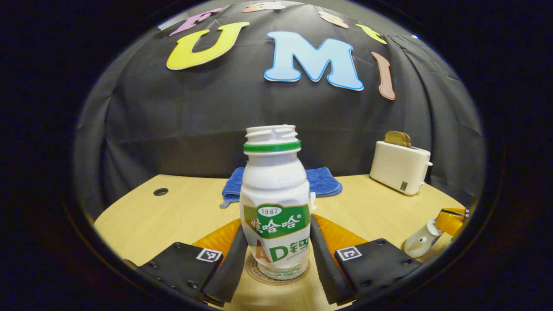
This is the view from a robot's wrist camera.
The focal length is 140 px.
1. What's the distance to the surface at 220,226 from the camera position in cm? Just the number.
23.2
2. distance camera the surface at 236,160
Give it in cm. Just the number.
45.0
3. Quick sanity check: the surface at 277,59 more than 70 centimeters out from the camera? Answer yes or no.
No
